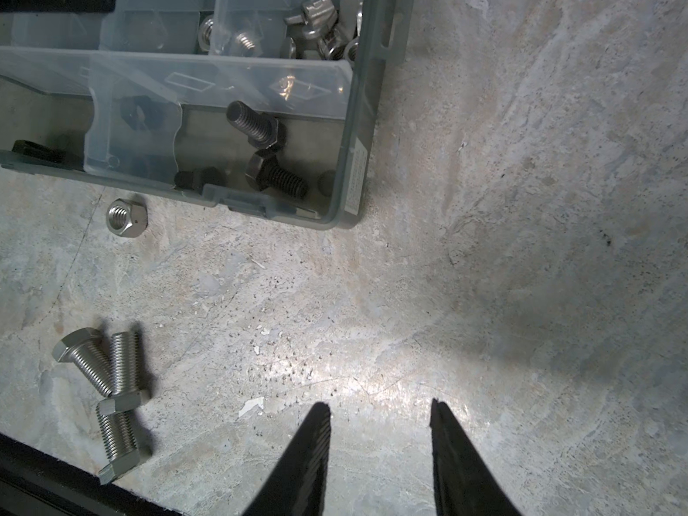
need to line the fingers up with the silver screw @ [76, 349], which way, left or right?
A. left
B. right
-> A
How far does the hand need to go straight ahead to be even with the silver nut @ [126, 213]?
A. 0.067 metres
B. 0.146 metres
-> B
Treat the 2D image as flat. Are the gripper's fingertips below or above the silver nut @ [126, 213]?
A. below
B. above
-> A
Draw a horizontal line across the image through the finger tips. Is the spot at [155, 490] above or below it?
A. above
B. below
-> B
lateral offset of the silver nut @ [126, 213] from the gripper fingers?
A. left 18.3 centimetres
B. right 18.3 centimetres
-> A
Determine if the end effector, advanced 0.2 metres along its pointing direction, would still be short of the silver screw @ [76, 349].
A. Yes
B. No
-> B
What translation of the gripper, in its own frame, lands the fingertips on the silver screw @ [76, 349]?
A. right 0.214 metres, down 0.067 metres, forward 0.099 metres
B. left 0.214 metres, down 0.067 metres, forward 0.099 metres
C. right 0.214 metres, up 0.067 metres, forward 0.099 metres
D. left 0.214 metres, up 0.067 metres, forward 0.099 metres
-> B
